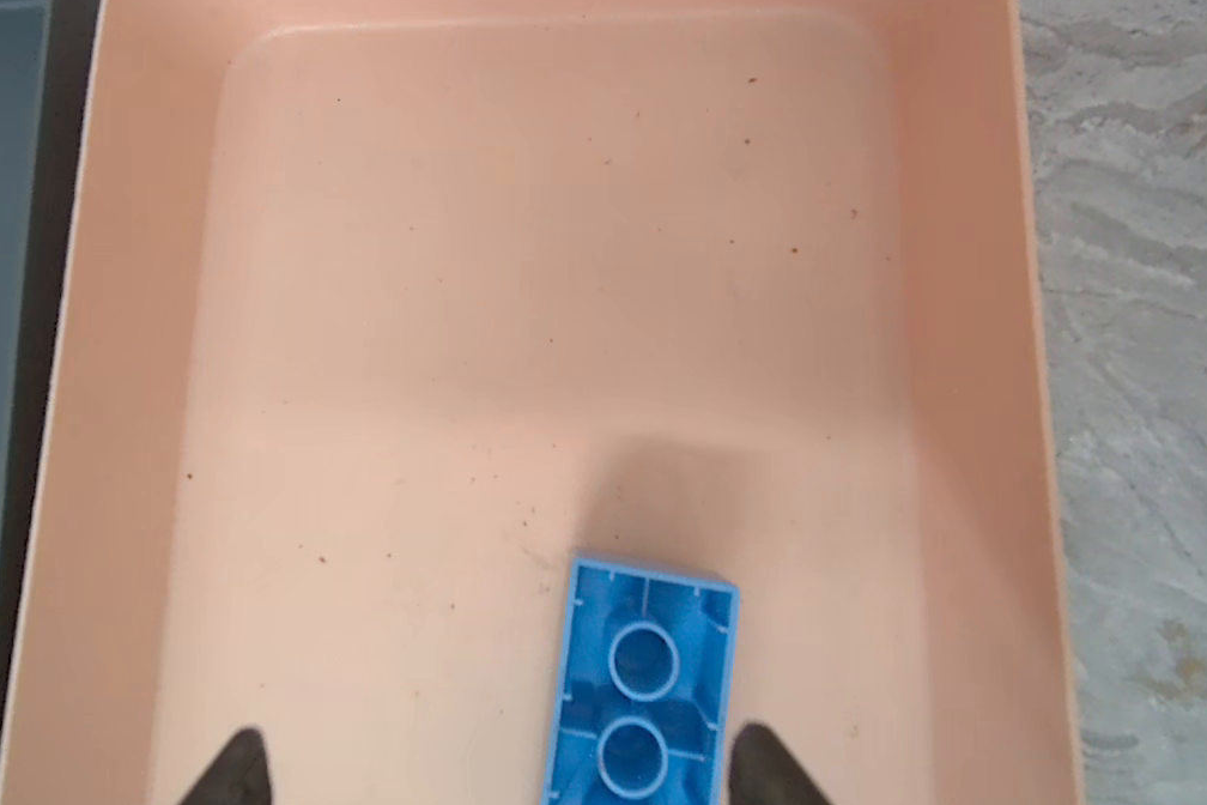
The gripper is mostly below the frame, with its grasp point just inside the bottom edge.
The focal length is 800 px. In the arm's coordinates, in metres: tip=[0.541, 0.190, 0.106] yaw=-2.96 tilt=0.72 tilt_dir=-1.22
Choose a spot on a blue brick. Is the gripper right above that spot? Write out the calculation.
Blue brick: pixel (635, 752)
Spot straight below the gripper: (547, 655)
Gap right in the image ≈ 0.018 m
Gap up in the image ≈ -0.013 m
Image right, in the arm's axes = (cos(yaw), sin(yaw)) = (cos(-2.96), sin(-2.96)) = (-0.984, -0.181)
Image up, in the arm's axes = (-sin(yaw), cos(yaw)) = (0.181, -0.984)
Move = gap right * image right + gap up * image up = 0.018 * (-0.984, -0.181) + (-0.013) * (0.181, -0.984) = (-0.020, 0.010) m
Goal = tip + move = (0.541, 0.190) + (-0.020, 0.010) = (0.521, 0.200) m
Length of the move = sqrt((-0.020)^2 + 0.010^2) = 0.022 m
Lined up (within 0.02 m)? 0.022 >= 0.02, so no
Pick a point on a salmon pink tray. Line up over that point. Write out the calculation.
Salmon pink tray: pixel (1011, 232)
Spot straight below the gripper: (547, 655)
Gap right in the image ≈ 0.089 m
Gap up in the image ≈ 0.073 m
Image right, in the arm's axes = (cos(yaw), sin(yaw)) = (cos(-2.96), sin(-2.96)) = (-0.984, -0.181)
Image up, in the arm's axes = (-sin(yaw), cos(yaw)) = (0.181, -0.984)
Move = gap right * image right + gap up * image up = 0.089 * (-0.984, -0.181) + 0.073 * (0.181, -0.984) = (-0.074, -0.088) m
Goal = tip + move = (0.541, 0.190) + (-0.074, -0.088) = (0.467, 0.102) m
Length of the move = sqrt((-0.074)^2 + (-0.088)^2) = 0.115 m
Already lined up (within 0.02 m)? 0.115 >= 0.02, so no
